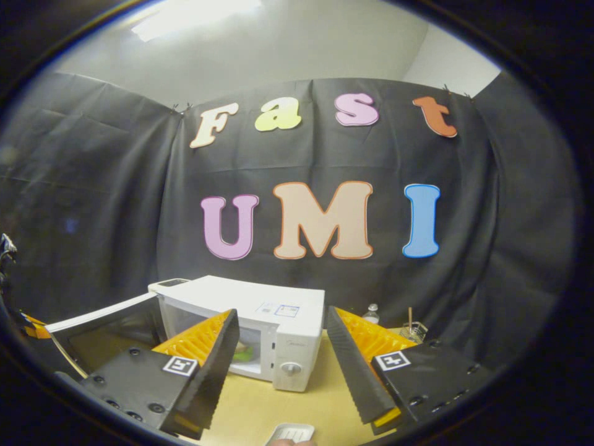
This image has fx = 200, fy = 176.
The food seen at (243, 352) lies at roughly 42.1cm from the camera.
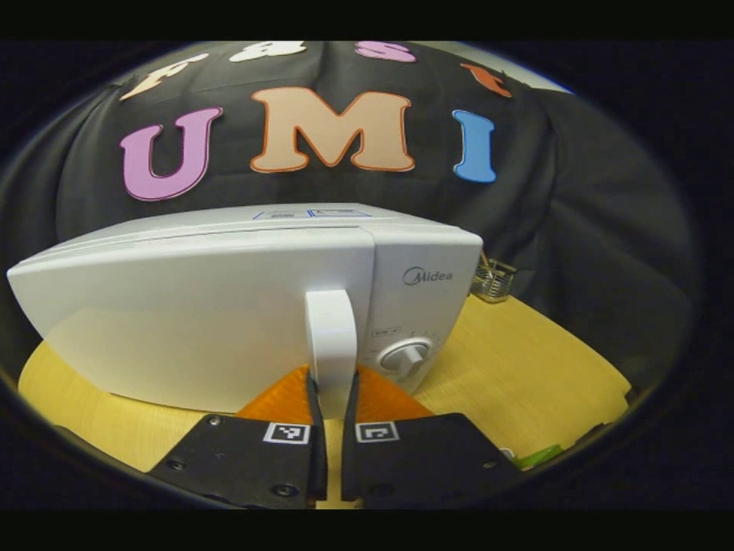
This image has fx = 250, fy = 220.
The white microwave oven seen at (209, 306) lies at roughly 12.0cm from the camera.
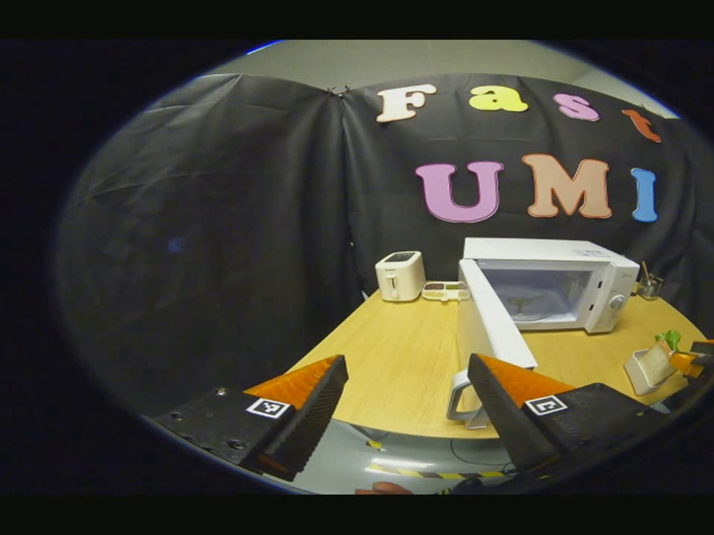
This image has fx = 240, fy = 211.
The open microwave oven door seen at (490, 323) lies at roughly 22.2cm from the camera.
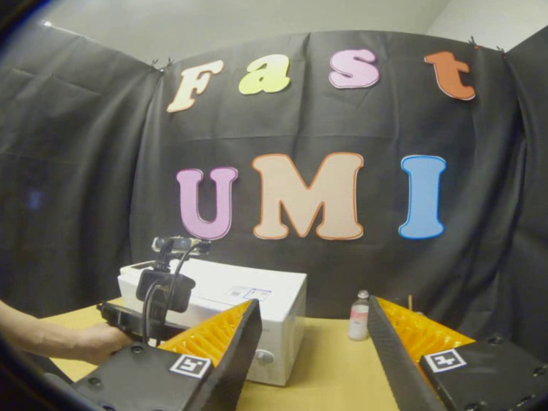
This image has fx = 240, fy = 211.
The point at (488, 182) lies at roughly 52.0cm from the camera.
